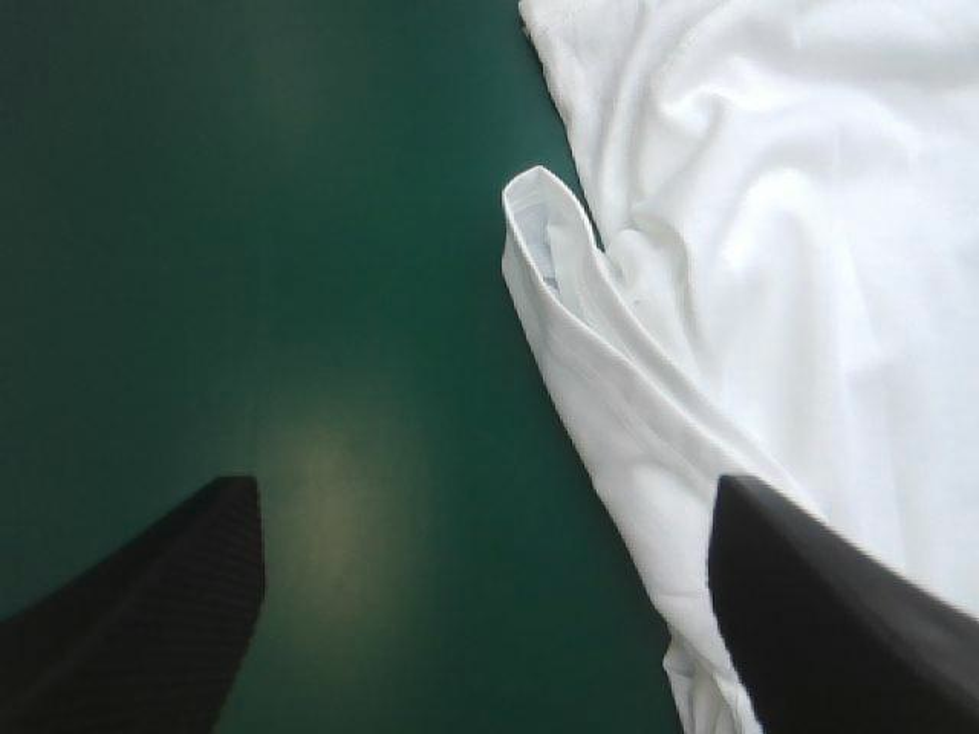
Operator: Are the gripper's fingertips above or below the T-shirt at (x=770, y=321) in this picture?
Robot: below
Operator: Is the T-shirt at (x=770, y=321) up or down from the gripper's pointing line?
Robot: down
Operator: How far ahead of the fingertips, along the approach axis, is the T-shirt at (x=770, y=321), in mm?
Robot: approx. 177 millimeters
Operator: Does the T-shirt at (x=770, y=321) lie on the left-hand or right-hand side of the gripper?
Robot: right
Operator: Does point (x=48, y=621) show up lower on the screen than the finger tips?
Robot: yes
